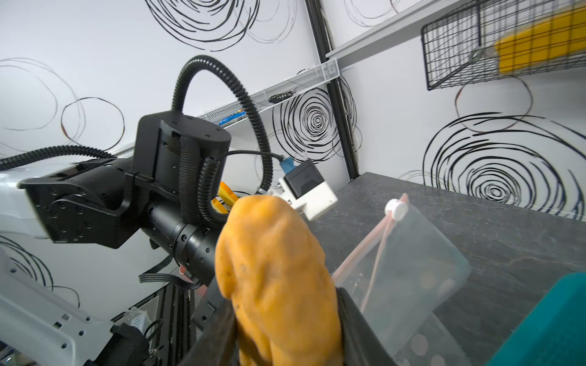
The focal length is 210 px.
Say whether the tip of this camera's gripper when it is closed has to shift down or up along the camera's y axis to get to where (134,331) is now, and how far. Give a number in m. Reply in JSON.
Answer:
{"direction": "down", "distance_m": 0.182}

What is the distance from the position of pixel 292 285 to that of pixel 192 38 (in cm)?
66.5

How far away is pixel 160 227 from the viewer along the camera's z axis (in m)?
0.19

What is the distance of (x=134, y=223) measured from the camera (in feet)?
0.63

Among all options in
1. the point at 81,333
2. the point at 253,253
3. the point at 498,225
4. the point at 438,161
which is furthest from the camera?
the point at 438,161

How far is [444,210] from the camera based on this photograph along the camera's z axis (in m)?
0.50

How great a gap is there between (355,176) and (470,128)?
407 millimetres

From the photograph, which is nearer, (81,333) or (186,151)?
(186,151)

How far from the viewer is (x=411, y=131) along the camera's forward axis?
0.59 meters

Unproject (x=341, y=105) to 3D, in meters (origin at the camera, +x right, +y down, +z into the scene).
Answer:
(0.200, -0.263, 0.753)

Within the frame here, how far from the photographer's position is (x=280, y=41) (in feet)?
2.10

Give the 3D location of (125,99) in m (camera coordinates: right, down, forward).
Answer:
(-0.403, -0.192, 0.508)

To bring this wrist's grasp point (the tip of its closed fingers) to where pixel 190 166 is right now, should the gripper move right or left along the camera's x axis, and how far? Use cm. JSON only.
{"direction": "left", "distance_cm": 7.8}

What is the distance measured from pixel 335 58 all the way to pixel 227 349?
2.331 ft

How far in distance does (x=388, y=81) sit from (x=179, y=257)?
0.65 m

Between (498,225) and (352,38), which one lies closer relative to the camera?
(498,225)

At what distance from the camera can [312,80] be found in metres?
0.63

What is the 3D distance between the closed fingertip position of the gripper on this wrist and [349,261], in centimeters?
8.1

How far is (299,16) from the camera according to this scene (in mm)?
649

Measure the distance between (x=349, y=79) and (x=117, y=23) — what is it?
65.5cm

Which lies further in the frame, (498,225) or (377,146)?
(377,146)

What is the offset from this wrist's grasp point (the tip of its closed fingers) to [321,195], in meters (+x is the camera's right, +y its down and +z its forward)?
(0.029, -0.040, 0.084)

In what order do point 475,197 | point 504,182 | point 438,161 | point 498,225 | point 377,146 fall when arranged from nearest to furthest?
point 498,225
point 504,182
point 475,197
point 438,161
point 377,146

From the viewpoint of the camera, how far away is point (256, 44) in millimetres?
612

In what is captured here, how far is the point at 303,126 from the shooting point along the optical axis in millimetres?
730

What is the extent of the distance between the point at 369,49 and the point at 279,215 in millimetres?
674

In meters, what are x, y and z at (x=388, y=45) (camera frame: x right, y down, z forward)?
(0.268, -0.337, 0.539)
